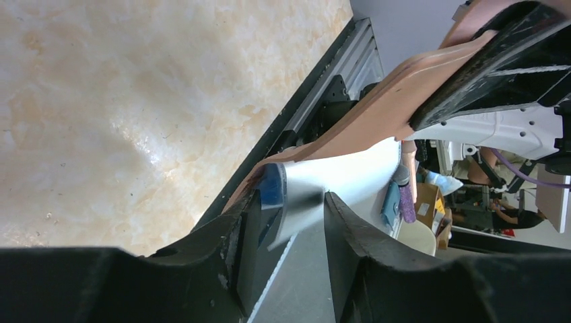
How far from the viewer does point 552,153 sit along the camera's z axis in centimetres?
38.5

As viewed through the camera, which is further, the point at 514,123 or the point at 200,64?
the point at 514,123

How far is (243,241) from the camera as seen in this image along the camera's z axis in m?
0.098

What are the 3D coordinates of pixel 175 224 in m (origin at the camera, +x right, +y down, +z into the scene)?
(-0.119, 0.065, 0.301)

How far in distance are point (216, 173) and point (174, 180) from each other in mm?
55

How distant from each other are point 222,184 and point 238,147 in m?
0.050

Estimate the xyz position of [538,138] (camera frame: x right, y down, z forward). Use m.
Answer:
(0.331, -0.031, 0.384)

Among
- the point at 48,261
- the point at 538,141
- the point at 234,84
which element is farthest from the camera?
the point at 538,141

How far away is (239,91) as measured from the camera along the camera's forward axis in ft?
1.193

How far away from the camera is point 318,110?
1.630 ft

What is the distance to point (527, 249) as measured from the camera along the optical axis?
3733mm

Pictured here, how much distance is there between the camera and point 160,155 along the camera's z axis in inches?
11.20

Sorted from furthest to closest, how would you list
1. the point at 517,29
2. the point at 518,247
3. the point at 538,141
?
1. the point at 518,247
2. the point at 538,141
3. the point at 517,29

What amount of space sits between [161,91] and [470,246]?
476.5cm

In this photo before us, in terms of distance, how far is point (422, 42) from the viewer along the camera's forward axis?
25.74 inches

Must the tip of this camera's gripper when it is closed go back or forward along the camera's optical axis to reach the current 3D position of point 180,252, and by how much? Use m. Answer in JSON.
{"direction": "back", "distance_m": 0.077}

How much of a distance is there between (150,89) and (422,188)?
3202mm

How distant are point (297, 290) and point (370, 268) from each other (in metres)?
0.453

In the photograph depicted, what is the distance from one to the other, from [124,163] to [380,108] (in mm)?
237

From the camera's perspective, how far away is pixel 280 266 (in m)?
0.436

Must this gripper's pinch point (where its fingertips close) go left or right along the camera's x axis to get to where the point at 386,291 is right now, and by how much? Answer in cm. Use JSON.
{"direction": "right", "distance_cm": 1.7}

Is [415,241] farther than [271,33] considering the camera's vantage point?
Yes

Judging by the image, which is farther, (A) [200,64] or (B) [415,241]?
(B) [415,241]

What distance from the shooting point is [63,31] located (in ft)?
0.716

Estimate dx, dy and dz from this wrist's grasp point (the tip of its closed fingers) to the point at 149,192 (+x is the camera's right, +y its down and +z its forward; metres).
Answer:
(-0.135, 0.011, 0.128)

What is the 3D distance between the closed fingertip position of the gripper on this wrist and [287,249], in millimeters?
321

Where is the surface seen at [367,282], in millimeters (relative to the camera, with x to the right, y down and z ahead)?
(16, 26, 62)
